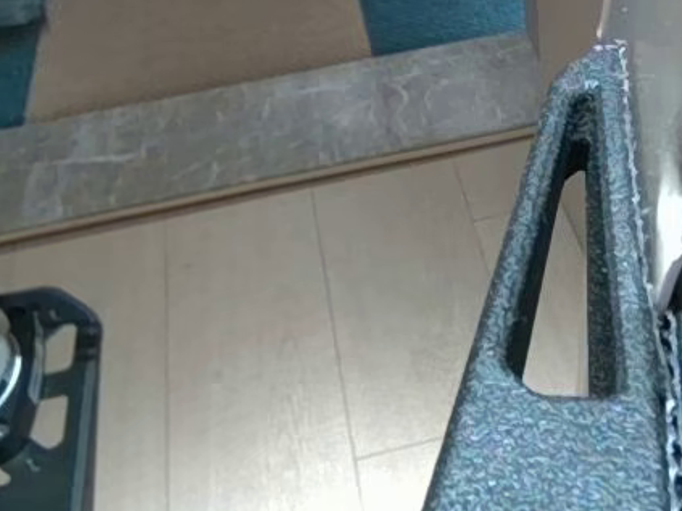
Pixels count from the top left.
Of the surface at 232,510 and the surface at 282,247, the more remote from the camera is the surface at 282,247.
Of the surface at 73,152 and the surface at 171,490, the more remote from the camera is the surface at 73,152.
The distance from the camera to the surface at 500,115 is 148 cm.
